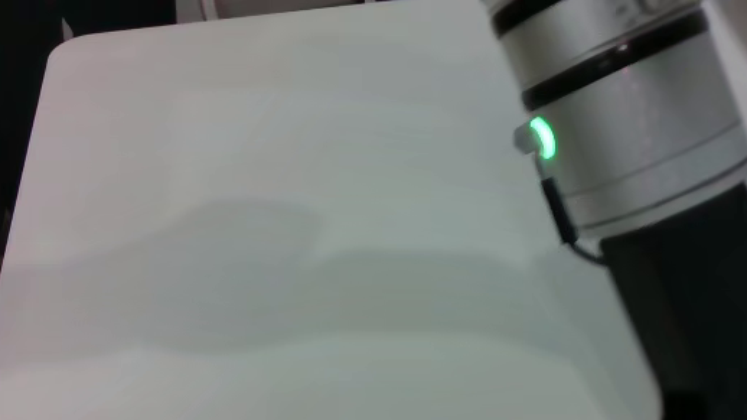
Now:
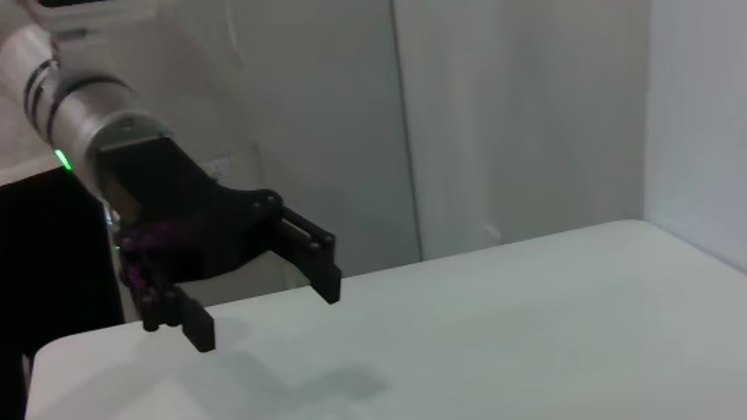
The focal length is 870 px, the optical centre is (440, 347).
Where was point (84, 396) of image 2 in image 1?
[95, 120]
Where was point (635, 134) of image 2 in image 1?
out of view
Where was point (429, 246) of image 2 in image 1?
out of view
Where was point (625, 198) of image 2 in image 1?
out of view
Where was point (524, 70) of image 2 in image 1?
out of view
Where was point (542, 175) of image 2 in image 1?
out of view
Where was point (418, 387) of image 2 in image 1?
[481, 169]
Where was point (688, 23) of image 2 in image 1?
out of view
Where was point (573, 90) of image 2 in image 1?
out of view
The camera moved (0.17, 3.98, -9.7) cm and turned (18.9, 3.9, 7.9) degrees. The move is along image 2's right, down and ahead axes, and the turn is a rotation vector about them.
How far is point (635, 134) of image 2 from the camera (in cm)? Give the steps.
In image 1: out of view, so can't triangulate
Depth: about 90.0 cm
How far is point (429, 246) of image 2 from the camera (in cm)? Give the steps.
In image 1: out of view, so can't triangulate
Depth: about 181.8 cm
